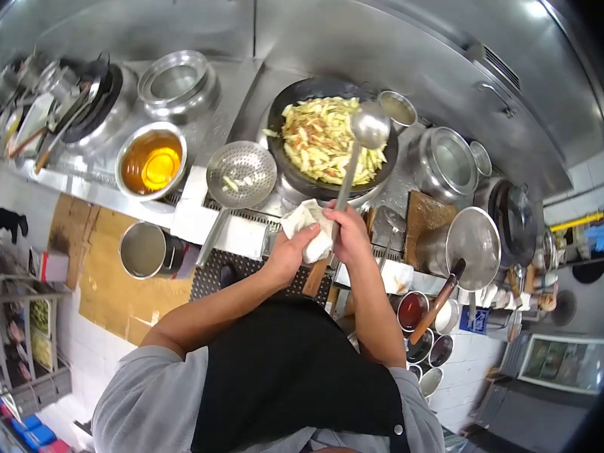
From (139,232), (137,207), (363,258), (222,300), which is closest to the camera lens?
(222,300)

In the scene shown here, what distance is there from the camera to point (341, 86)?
0.799 metres

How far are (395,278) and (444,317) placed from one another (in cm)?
32.0

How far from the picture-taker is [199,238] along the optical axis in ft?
2.350

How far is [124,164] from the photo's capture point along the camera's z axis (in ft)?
2.130

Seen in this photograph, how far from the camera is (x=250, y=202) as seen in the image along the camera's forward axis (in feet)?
2.565

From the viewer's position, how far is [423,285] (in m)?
0.838

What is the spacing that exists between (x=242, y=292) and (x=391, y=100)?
1.007 metres

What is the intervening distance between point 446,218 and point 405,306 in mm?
444

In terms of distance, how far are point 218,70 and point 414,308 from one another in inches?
52.61

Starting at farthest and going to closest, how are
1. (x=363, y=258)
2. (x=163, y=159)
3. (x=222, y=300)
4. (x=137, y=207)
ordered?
1. (x=163, y=159)
2. (x=137, y=207)
3. (x=363, y=258)
4. (x=222, y=300)

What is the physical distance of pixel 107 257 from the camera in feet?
4.157

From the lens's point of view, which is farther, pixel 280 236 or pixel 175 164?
pixel 175 164

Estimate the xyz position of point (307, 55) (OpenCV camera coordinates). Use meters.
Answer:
(0.048, -0.831, 0.908)

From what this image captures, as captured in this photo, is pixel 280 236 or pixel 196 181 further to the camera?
pixel 196 181

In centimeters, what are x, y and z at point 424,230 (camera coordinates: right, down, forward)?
(54.3, 1.6, 92.7)

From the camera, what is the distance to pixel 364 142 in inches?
22.26

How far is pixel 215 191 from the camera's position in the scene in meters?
0.735

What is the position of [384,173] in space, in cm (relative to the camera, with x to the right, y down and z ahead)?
(27.1, -17.0, 71.6)

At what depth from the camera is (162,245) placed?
3.238ft

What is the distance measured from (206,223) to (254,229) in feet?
0.534

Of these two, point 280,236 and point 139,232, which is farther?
point 139,232

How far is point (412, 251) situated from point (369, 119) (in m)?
0.588
